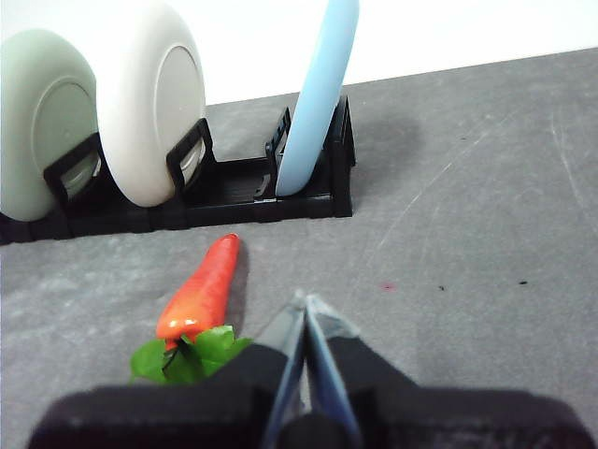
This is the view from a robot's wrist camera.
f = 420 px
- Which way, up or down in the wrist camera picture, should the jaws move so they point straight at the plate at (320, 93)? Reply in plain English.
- Up, as the camera sees it.
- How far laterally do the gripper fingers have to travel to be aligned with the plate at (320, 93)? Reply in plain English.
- For the plate at (320, 93): 1.1cm to the right.
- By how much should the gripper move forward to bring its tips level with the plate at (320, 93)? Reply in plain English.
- The plate at (320, 93): 20.4cm.
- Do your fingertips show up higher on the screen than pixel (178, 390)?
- Yes.
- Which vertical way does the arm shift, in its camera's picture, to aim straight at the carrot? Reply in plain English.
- Move down in the image.
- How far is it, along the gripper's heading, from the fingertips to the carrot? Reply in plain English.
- 11.7cm forward.
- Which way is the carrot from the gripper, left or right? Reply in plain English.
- The carrot? left.
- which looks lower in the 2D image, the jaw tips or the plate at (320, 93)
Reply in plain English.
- The jaw tips are lower in the 2D image.
